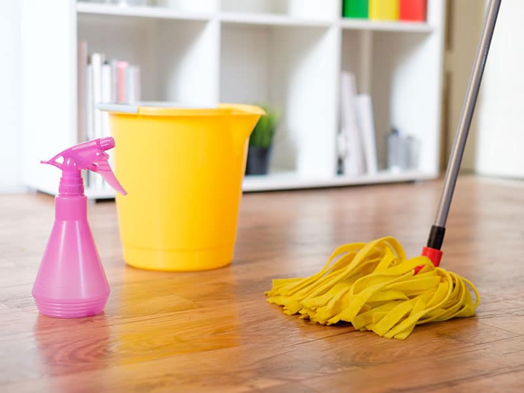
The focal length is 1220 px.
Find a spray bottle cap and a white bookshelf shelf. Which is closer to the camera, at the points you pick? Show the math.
Spray bottle cap: pixel (85, 161), depth: about 175.1 cm
White bookshelf shelf: pixel (297, 181), depth: about 319.9 cm
Compare the depths: 175.1 < 319.9
Closer to the camera: spray bottle cap
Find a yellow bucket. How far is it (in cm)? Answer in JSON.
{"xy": [179, 183], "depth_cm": 203.9}
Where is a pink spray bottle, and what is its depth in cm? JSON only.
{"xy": [74, 240], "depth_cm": 173.0}
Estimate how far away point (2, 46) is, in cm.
299.4
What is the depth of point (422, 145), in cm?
350.3
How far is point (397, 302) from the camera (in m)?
1.762
